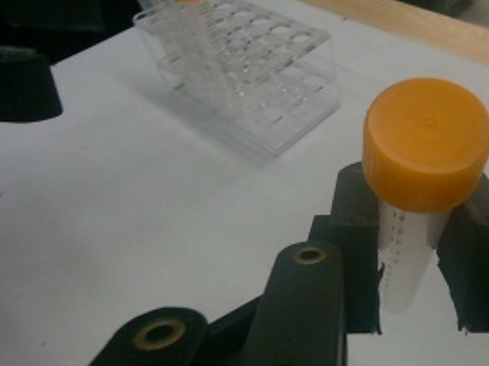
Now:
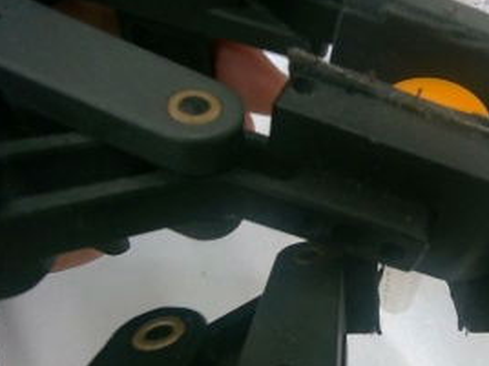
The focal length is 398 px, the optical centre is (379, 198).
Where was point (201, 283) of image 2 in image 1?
[19, 301]
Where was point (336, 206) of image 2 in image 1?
moved
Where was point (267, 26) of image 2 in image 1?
out of view
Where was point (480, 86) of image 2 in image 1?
moved
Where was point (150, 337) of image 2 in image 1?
on the gripper
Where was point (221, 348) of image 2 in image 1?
on the gripper
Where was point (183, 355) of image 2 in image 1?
on the gripper
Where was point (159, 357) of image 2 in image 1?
on the gripper
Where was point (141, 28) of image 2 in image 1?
out of view
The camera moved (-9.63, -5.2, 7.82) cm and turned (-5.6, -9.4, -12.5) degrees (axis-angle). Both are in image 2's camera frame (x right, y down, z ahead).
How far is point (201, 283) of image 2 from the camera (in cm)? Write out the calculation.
Match in image 1: (19, 301)
Lens distortion: small
Corrected for the turn = (19, 301) rotated by (5.6, 9.4, 12.5) degrees = (118, 188)
Shift in y = 188 − 283 = -95 px
Pixels from centre = 188 − 198 = -10 px
Depth = (focal length × move down − pixels from centre × move ahead) / shift = (398 × (-5.2) − (-10) × 7.82) / (-95) = (-2069.6 − (-78.2)) / (-95) = -1991.4 / (-95) = 21.0 cm
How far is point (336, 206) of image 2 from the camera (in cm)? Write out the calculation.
Match in image 1: it moved, so can't triangulate
Depth ≈ 6.2 cm
